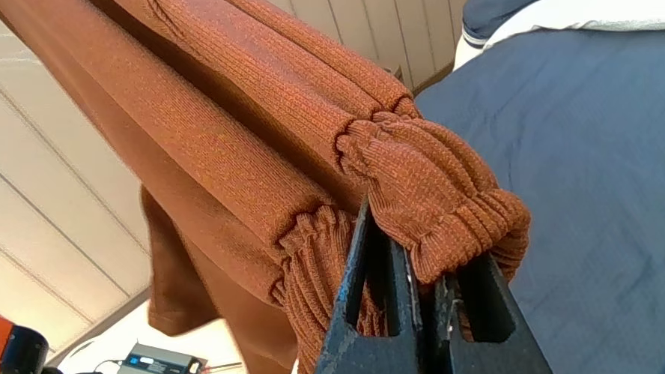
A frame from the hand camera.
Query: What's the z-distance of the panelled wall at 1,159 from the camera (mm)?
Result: 1161 millimetres
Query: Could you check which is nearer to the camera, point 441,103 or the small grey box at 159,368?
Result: point 441,103
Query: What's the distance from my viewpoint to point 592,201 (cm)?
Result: 61.4 centimetres
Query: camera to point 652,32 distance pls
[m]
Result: 0.758 metres
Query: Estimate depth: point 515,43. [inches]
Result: 34.9 inches
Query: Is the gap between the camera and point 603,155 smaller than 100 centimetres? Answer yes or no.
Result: yes
